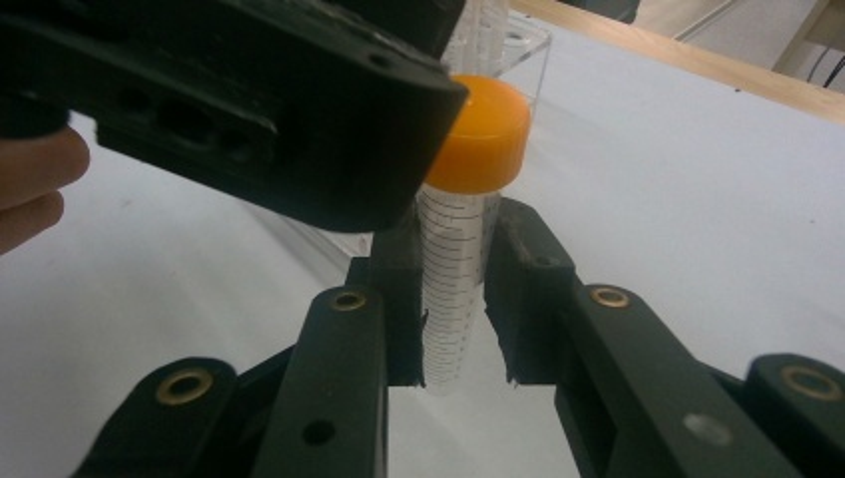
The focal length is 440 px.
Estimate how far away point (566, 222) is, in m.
0.249
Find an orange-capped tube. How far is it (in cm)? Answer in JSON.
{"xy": [449, 241], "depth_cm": 8.6}
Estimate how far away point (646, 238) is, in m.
0.242
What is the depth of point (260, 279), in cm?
22.3
